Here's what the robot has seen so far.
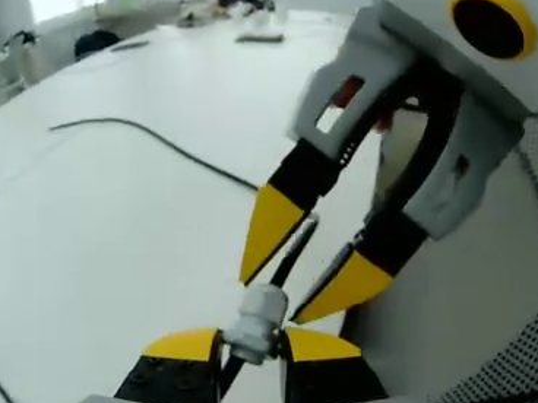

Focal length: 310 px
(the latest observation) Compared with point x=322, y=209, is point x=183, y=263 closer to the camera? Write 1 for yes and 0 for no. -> 1
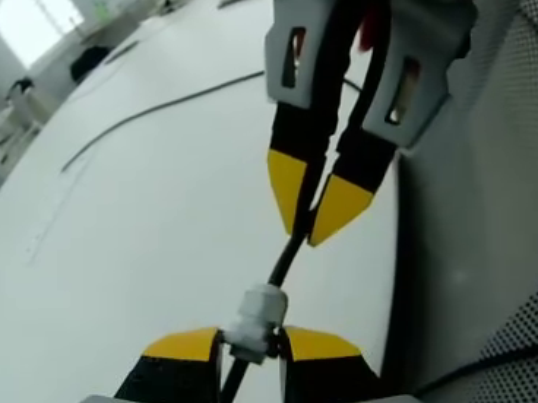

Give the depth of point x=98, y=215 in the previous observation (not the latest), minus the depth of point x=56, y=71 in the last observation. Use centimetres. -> -96.3 cm
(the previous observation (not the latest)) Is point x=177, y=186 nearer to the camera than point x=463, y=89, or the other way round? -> Point x=463, y=89
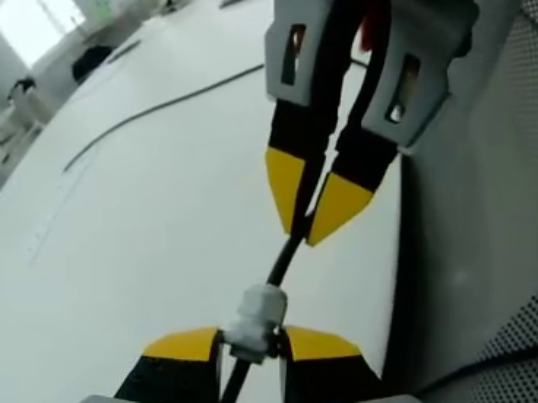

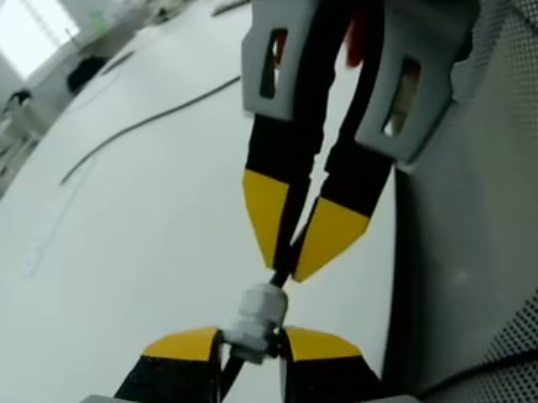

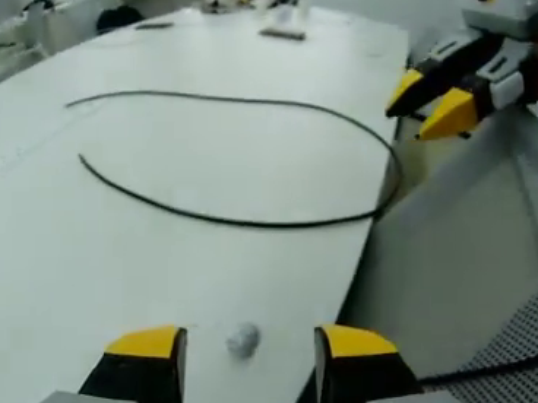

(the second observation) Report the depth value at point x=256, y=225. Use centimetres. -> 31.5 cm
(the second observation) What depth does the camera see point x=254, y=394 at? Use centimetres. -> 21.3 cm
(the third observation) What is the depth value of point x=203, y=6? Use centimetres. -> 104.9 cm
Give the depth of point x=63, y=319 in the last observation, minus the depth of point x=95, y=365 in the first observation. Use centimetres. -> 4.1 cm
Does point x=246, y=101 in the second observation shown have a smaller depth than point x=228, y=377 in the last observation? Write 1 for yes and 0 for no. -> 0
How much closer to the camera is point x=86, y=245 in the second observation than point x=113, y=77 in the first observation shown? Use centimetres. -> 38.0 cm
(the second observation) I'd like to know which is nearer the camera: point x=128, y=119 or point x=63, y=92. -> Point x=128, y=119
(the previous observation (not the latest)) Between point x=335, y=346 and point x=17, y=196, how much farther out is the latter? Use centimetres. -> 61.8 cm
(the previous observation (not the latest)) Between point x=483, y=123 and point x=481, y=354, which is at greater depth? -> Point x=483, y=123
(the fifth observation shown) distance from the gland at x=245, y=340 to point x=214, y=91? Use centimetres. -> 53.6 cm
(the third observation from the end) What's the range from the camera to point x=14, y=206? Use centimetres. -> 62.8 cm
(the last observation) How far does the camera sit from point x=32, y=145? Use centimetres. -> 46.3 cm
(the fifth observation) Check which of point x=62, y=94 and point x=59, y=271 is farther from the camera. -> Point x=62, y=94
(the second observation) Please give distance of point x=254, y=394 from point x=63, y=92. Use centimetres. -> 178.2 cm
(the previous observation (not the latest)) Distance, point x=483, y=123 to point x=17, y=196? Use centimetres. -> 108.5 cm
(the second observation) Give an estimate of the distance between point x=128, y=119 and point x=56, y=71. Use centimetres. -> 125.2 cm
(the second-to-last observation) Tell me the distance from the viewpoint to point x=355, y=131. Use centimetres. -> 10.1 cm
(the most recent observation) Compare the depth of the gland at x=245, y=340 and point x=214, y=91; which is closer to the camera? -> The gland at x=245, y=340
